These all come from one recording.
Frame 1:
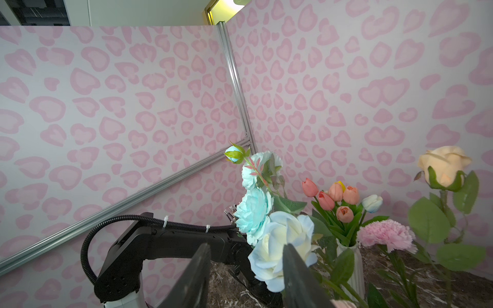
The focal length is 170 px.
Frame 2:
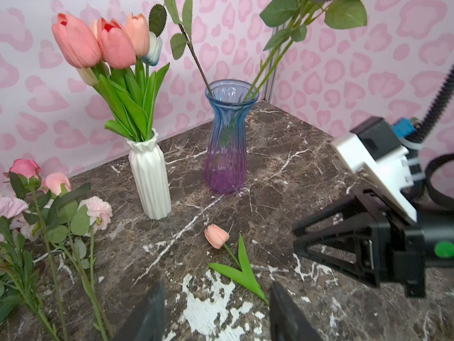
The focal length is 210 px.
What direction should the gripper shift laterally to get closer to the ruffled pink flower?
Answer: Left.
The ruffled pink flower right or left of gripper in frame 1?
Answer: Right.
